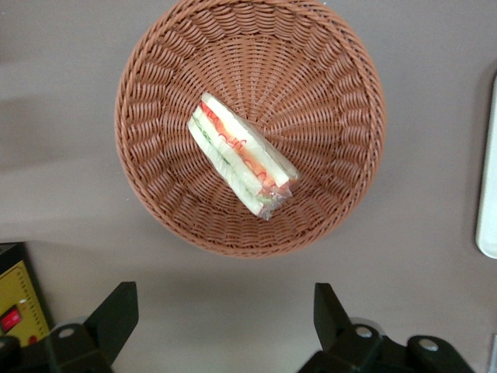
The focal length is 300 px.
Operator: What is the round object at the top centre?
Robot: Basket
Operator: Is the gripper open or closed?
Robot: Open
Operator: Tell me the along-axis distance from the gripper's tips to the sandwich at x=241, y=155. Round it. Don't use digits.
Robot: five inches
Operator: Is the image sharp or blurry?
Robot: Fairly sharp, slightly soft
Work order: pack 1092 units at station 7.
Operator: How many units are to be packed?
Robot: The work order calls for 1092 units.
